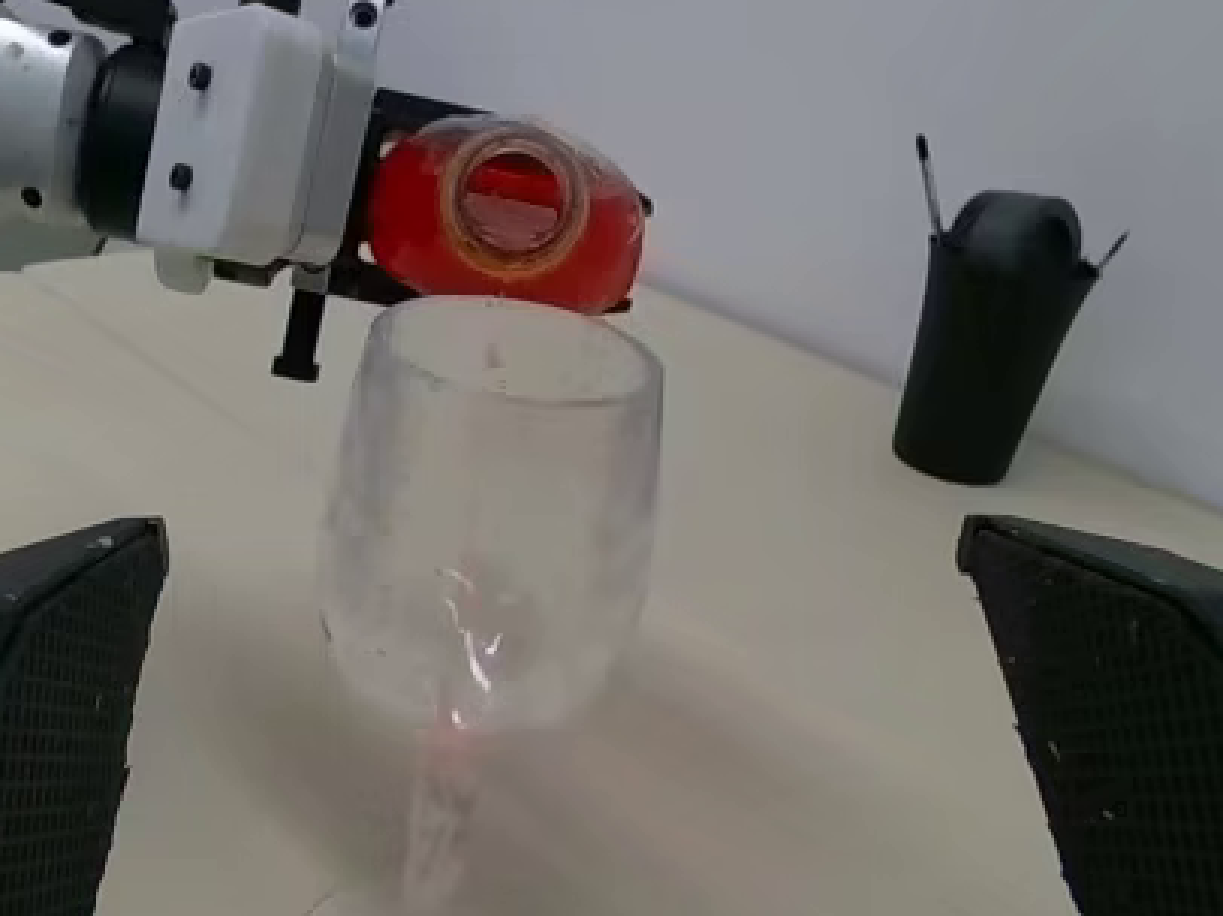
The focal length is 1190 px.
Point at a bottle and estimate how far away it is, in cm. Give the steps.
Pixel: (489, 206)
Endpoints: (372, 195), (641, 226)
Size in the image = √((641 - 372)² + (226 - 195)²) = 271 px
Actual size ≈ 6.3 cm
Distance = focal length × actual size / size in the image = 1190 × 6.3 / 271 = 27.7 cm
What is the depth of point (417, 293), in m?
0.29
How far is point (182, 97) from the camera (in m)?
0.24
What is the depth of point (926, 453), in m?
0.65
